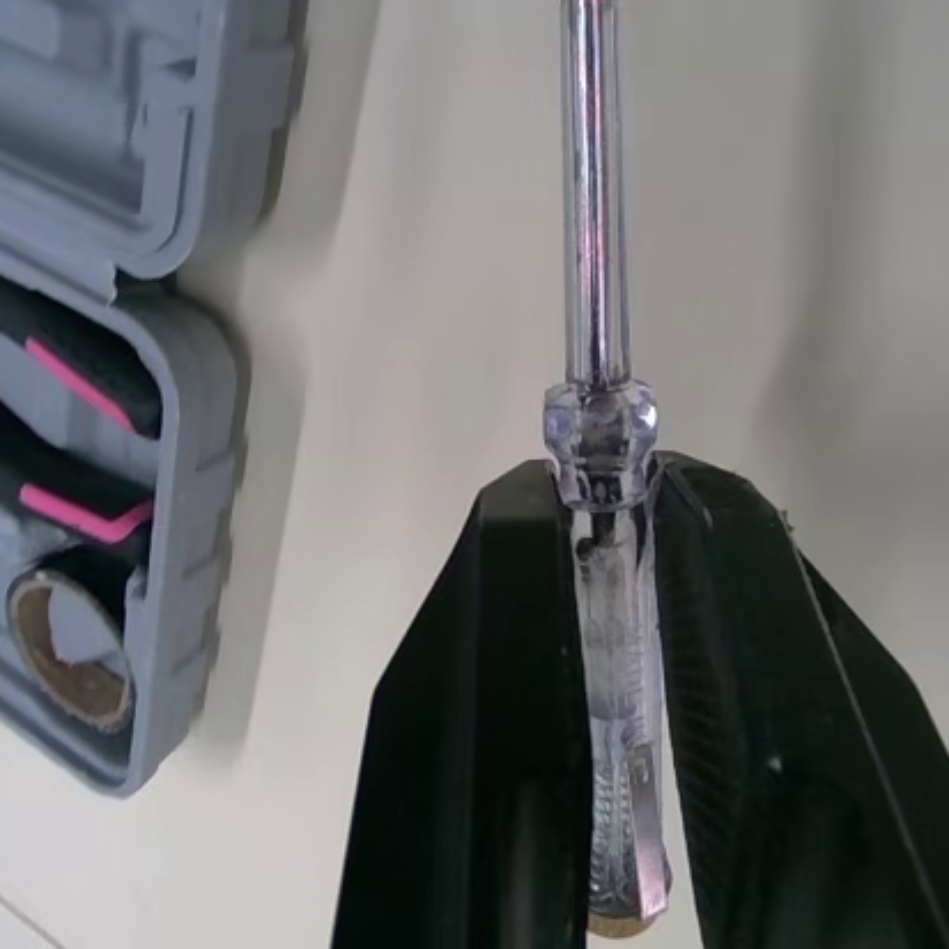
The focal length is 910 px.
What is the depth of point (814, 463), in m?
0.13
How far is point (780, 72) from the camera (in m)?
0.12
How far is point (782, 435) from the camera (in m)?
0.13
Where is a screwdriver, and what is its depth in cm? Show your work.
Location: (600, 421)
Edges: (548, 393), (652, 390)
Apparent span = √((652 − 548)² + (393 − 390)²) = 104 px
Physical span ≈ 1.1 cm
Distance = focal length × physical span / apparent span = 910 × 1.1 / 104 = 9.6 cm
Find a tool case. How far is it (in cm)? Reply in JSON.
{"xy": [44, 42], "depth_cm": 15.4}
